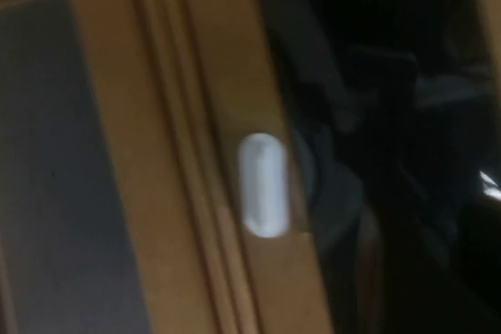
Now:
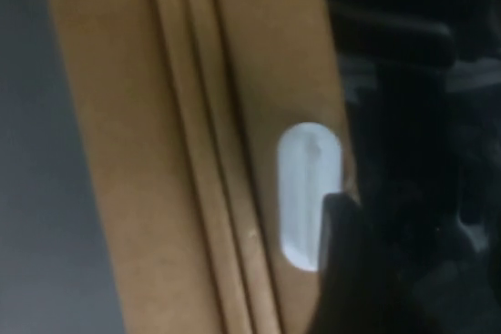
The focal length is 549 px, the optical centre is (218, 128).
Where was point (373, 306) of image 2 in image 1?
on the gripper
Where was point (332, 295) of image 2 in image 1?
on the gripper
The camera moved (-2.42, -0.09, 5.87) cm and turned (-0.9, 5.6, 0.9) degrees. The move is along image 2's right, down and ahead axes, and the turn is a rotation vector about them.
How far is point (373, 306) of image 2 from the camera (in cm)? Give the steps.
Same point in image 1: it moves with the camera, so can't triangulate
Depth ≈ 7.2 cm
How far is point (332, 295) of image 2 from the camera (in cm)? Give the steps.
Same point in image 1: it moves with the camera, so can't triangulate
Depth ≈ 7.6 cm
